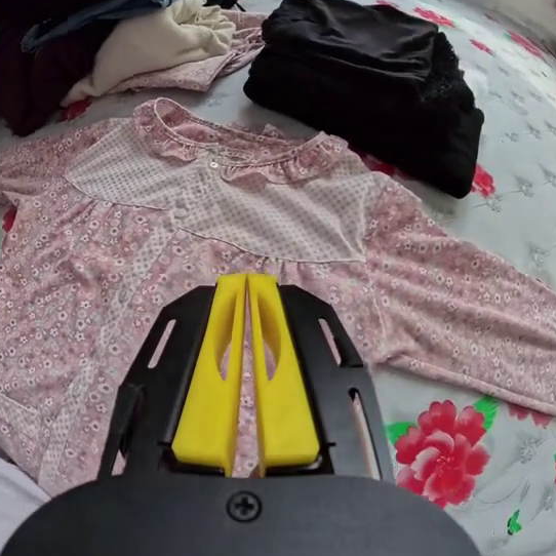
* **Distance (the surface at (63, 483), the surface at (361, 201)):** 0.507 m
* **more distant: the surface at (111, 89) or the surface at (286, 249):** the surface at (111, 89)
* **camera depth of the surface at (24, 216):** 0.340 m
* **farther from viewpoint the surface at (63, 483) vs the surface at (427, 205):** the surface at (427, 205)
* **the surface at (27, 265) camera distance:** 0.319 m
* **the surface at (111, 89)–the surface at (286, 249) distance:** 0.501 m
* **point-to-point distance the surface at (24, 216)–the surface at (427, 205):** 0.623 m
